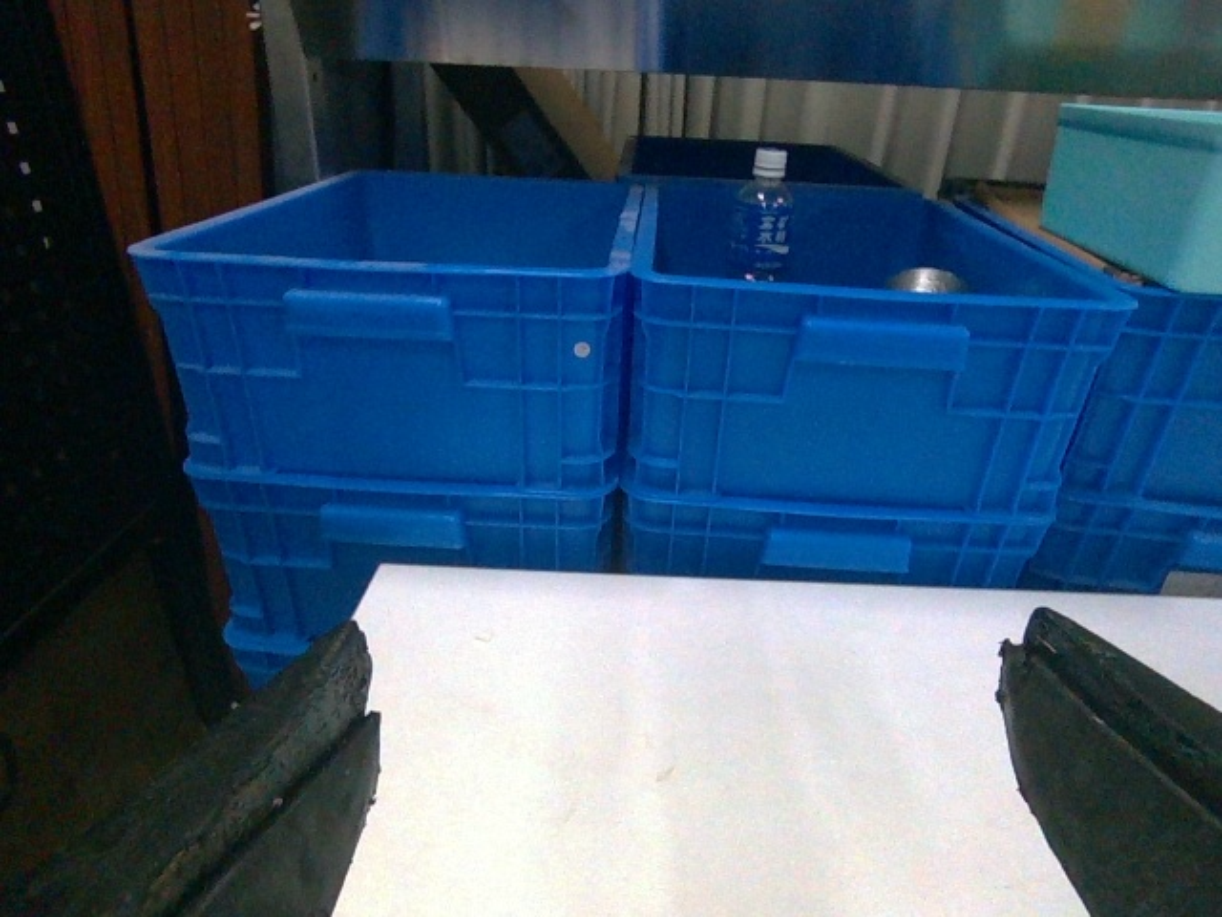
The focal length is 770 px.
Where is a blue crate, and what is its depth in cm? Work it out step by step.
Location: (405, 325)
Edge pixels: (159, 312), (621, 338)
Apparent size = √((621 - 159)² + (338 - 312)²) = 463 px
True size ≈ 29.4 cm
Distance = focal length · true size / apparent size = 770 · 29.4 / 463 = 48.9 cm
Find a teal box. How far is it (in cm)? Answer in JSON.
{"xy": [1135, 176], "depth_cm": 53.6}
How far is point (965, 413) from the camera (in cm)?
50.8
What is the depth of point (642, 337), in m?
0.500
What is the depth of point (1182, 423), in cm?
54.6
